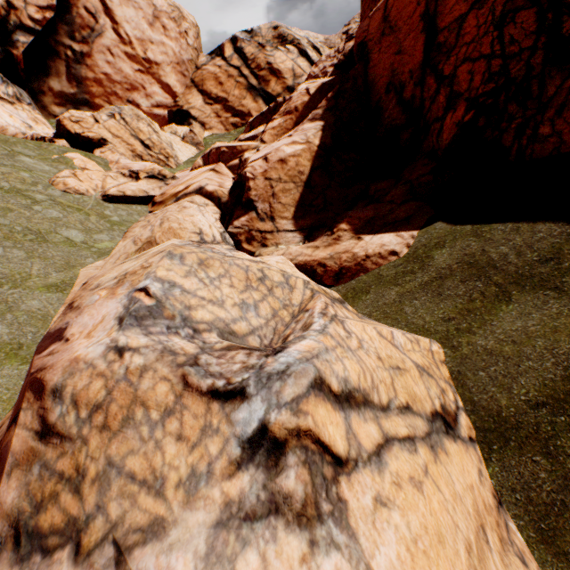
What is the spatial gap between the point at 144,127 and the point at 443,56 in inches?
928

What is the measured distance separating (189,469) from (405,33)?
2142 cm

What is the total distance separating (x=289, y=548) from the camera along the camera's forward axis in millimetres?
2531

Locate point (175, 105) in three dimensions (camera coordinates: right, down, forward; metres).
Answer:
(-13.91, -22.69, 36.03)

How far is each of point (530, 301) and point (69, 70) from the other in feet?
139

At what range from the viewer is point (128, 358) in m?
3.58

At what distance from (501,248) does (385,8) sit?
1638 cm

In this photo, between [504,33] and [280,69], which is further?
[280,69]

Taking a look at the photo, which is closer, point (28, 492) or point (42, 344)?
point (28, 492)

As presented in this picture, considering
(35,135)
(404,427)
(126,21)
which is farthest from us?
(126,21)

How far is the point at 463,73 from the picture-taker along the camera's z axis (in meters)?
13.1

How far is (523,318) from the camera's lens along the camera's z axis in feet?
26.4

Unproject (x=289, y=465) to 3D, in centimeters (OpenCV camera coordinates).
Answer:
(4, 187, 295)

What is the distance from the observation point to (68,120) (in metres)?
22.5

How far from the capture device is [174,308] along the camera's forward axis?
452 cm

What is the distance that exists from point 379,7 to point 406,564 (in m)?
24.2

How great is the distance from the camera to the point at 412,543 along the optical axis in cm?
315

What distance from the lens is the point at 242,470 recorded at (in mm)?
2928

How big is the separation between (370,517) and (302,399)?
4.59ft

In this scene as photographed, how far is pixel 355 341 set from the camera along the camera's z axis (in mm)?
5188

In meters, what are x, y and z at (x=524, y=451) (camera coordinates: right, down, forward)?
(5.33, 3.72, 6.35)

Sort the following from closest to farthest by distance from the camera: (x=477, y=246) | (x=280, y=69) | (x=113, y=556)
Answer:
(x=113, y=556) < (x=477, y=246) < (x=280, y=69)

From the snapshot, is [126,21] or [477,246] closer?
[477,246]
